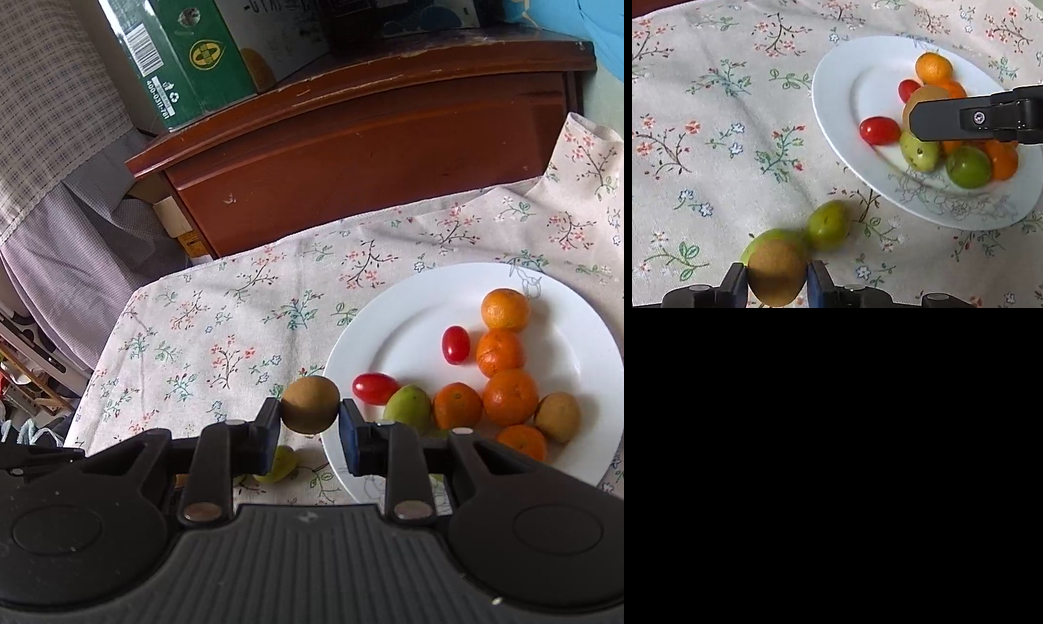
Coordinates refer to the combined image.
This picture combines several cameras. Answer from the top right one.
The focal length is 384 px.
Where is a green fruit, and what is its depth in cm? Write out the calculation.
Location: (829, 225)
Edge pixels: (814, 211), (844, 241)
Apparent span = √((844 − 814)² + (241 − 211)²) = 42 px
Actual span ≈ 2.3 cm
Depth = focal length × actual span / apparent span = 384 × 2.3 / 42 = 21.0 cm
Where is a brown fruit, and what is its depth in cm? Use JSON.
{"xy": [778, 274], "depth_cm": 15.3}
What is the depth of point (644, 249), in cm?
20.1
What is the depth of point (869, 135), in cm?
25.0
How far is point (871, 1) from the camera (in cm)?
38.7
